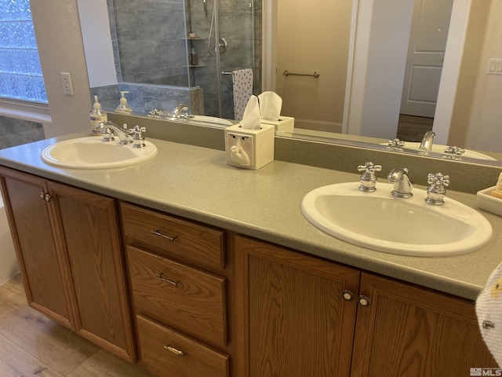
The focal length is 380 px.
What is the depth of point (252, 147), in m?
1.469
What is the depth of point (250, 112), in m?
1.479
